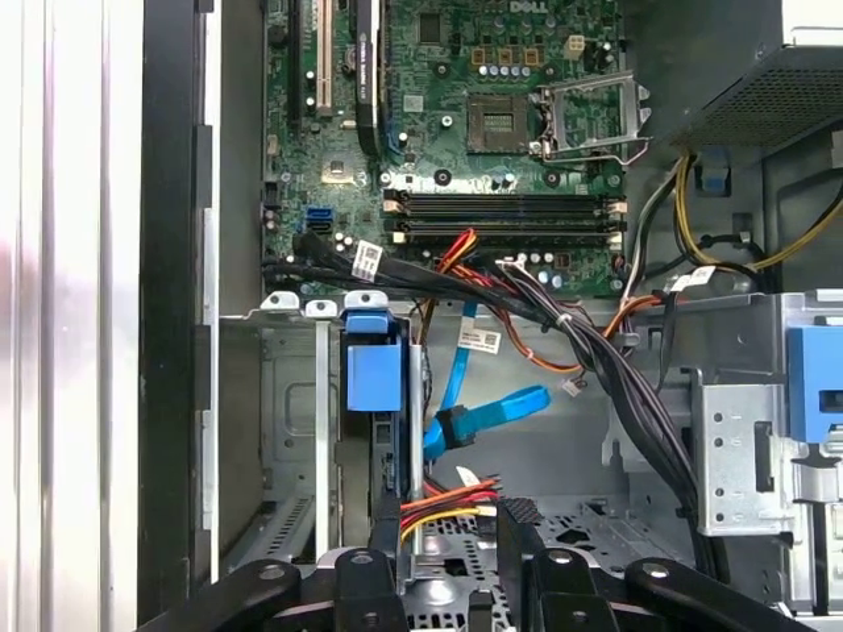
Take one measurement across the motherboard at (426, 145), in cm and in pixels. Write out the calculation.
Real size ≈ 24.2 cm
Edges: (266, 142), (635, 149)
Size in pixels = √((635 - 266)² + (149 - 142)²) = 369 px
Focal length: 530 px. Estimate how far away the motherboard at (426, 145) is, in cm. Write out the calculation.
Distance = focal length × real size / size in pixels = 530 × 24.2 / 369 = 34.8 cm
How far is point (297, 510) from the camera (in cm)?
31.7
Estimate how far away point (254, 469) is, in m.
0.33
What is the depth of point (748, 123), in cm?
29.6
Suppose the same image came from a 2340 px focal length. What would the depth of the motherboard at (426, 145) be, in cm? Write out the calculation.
Distance = focal length × real size / size in pixels = 2340 × 24.2 / 369 = 153.5 cm
